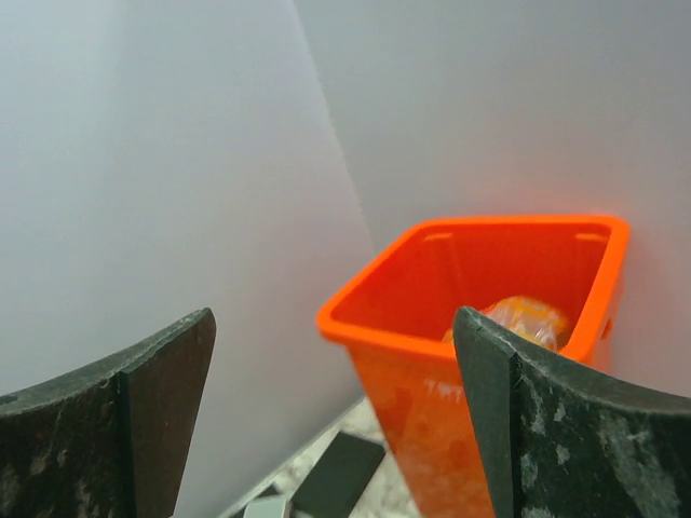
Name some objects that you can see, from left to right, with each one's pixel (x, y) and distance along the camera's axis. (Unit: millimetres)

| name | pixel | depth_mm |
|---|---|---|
| black rectangular object | [333, 488] | 705 |
| orange plastic bin | [392, 318] | 612 |
| clear plastic bag | [537, 322] | 518 |

